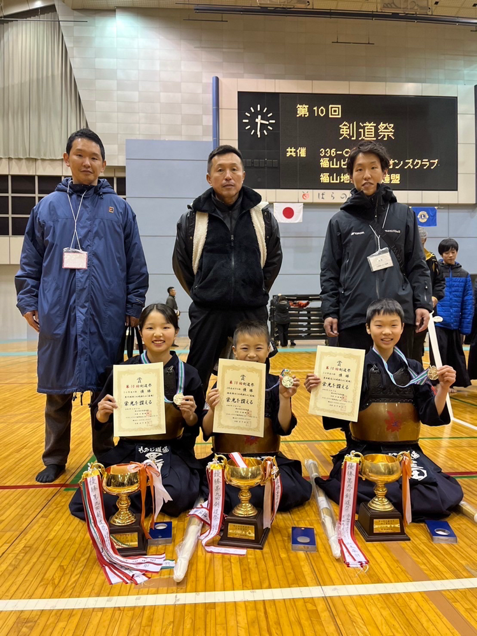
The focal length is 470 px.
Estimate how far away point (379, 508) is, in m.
1.855
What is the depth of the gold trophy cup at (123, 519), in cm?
175.6
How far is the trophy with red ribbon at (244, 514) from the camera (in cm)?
181.7
